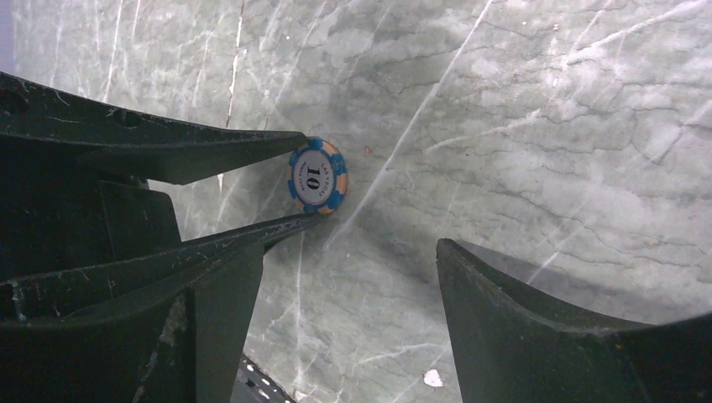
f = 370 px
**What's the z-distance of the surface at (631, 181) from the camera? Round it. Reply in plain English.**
The z-distance from the camera to the surface at (631, 181) is 4 in.

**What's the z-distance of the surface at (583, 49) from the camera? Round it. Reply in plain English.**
The z-distance from the camera to the surface at (583, 49) is 5 in.

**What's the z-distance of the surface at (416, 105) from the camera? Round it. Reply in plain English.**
The z-distance from the camera to the surface at (416, 105) is 6 in.

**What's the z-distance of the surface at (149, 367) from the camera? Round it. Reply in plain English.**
The z-distance from the camera to the surface at (149, 367) is 3 in.

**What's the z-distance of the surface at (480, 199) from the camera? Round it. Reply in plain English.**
The z-distance from the camera to the surface at (480, 199) is 6 in.

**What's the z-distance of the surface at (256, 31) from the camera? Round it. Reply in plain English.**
The z-distance from the camera to the surface at (256, 31) is 8 in.

